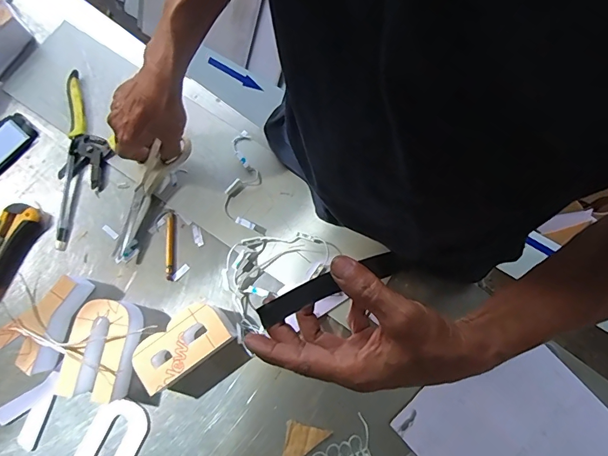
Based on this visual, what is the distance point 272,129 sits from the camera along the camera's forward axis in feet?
1.650

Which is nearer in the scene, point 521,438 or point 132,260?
point 521,438

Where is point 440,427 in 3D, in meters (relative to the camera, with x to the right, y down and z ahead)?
(0.159, 0.231, 0.467)

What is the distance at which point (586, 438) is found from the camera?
44.5 cm

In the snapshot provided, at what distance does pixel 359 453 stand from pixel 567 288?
0.306 meters

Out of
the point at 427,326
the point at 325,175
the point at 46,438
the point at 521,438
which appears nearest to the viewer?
the point at 427,326

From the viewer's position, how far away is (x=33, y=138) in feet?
1.943

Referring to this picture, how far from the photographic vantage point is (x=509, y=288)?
0.325 meters

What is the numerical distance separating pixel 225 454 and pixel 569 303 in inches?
15.97

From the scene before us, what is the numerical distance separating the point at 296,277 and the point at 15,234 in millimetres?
367

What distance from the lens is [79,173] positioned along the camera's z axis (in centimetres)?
57.1

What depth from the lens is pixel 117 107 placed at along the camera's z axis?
1.544ft

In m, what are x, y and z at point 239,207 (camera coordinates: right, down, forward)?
(-0.086, -0.028, 0.549)

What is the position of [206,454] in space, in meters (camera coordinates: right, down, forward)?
(-0.115, 0.267, 0.486)

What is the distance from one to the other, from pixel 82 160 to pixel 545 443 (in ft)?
2.216

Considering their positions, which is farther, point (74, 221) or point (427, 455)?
point (74, 221)

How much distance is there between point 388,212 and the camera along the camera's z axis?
365 millimetres

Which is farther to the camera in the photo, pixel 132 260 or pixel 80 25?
pixel 80 25

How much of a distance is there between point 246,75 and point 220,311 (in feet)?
3.489

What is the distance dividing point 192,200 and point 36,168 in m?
0.227

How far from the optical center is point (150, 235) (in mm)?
549

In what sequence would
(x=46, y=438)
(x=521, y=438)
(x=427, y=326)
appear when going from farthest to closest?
(x=46, y=438), (x=521, y=438), (x=427, y=326)

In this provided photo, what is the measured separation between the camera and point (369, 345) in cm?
29.1
